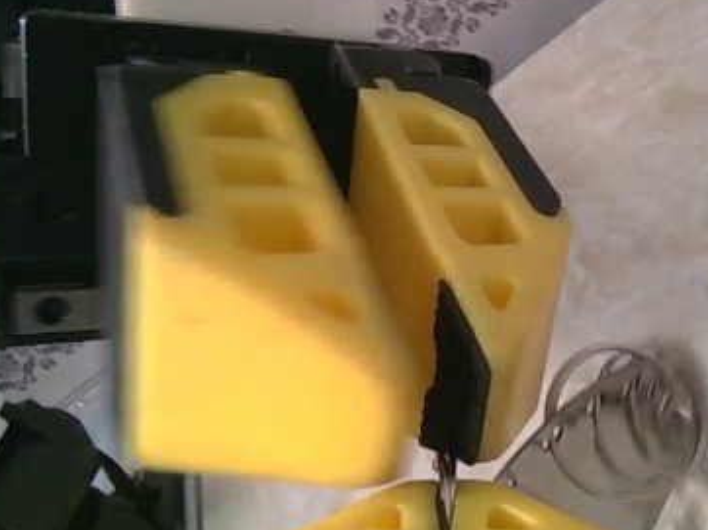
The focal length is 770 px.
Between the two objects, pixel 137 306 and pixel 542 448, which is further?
pixel 542 448

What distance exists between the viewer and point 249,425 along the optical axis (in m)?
0.090

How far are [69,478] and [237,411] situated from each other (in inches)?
16.89

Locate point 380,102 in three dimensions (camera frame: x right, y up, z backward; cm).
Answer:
(0.5, 2.7, -12.6)

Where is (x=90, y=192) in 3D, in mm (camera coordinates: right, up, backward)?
(-46, 13, -142)

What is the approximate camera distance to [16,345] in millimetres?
156

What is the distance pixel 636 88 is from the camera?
556mm

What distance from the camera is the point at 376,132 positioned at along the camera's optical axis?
0.396 feet

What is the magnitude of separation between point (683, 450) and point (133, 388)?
30.7 centimetres

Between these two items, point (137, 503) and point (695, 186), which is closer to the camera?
point (695, 186)

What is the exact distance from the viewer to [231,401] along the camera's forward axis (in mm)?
90

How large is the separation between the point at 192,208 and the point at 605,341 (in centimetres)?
35.8

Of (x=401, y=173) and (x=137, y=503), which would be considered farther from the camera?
(x=137, y=503)

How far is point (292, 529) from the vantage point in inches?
18.60

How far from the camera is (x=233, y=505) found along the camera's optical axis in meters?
0.527

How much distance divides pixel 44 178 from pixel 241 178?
0.050 meters

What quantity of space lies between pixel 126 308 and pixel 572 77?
59.7 centimetres

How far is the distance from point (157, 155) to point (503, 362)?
0.050 m

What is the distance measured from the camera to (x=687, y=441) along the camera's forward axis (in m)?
0.340

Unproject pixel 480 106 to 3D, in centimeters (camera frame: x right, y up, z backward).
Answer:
(2.2, 2.8, -13.3)

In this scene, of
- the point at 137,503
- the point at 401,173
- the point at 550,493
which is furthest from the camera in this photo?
the point at 137,503

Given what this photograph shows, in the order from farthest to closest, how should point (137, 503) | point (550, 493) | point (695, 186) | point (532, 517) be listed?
point (137, 503), point (695, 186), point (550, 493), point (532, 517)

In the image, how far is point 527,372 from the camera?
93mm
